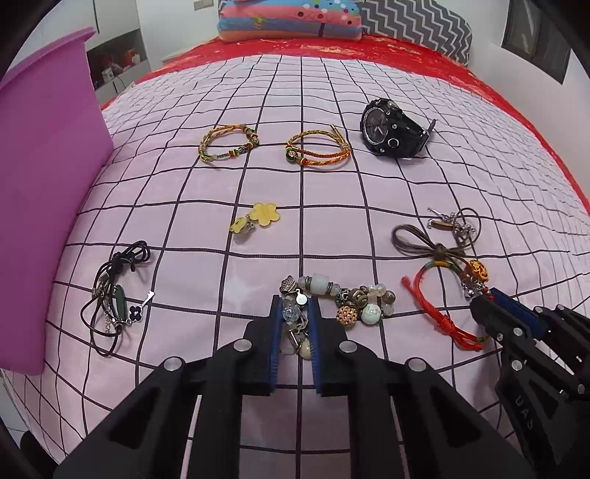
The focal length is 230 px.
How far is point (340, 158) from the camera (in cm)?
18.3
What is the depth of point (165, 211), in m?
0.15
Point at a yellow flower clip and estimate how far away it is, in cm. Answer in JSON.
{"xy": [265, 213], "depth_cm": 15.4}
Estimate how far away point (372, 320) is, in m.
0.11
